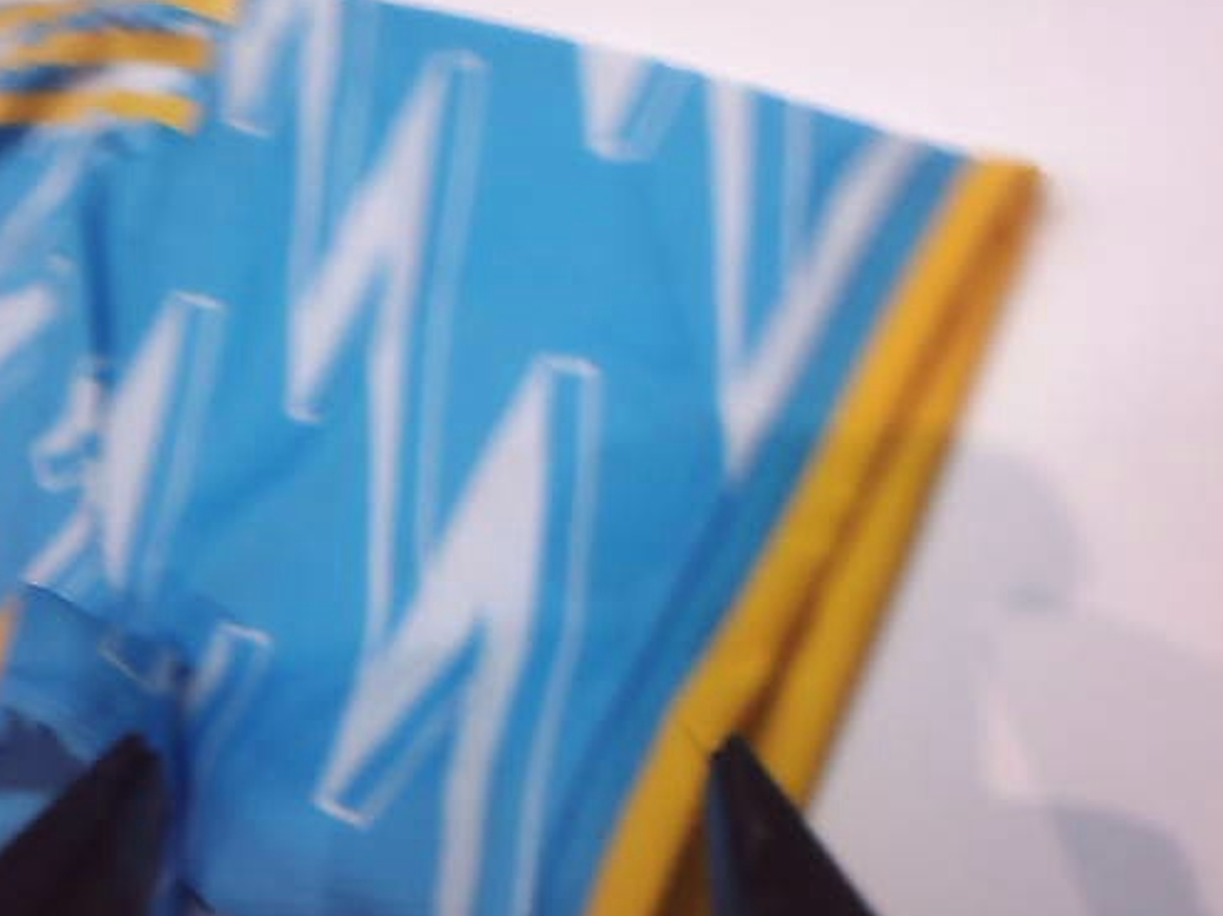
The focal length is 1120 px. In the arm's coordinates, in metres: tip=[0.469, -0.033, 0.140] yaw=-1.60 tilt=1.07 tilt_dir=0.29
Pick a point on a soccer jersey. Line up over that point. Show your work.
Soccer jersey: pixel (387, 407)
Going straight down, the gripper lands at: (826, 826)
Error right in the image ≈ -0.093 m
Error up in the image ≈ 0.085 m
Image right, in the arm's axes = (cos(yaw), sin(yaw)) = (cos(-1.60), sin(-1.60)) = (-0.029, -1.000)
Image up, in the arm's axes = (-sin(yaw), cos(yaw)) = (1.000, -0.029)
Move = error right × image right + error up × image up = -0.093 × (-0.029, -1.000) + 0.085 × (1.000, -0.029) = (0.088, 0.091) m
New position = tip + move = (0.469, -0.033) + (0.088, 0.091) = (0.557, 0.058) m
Length of the move = √(0.088² + 0.091²) = 0.127 m
Lined up to begin with (within 0.02 m)? 0.127 ≥ 0.02, so no
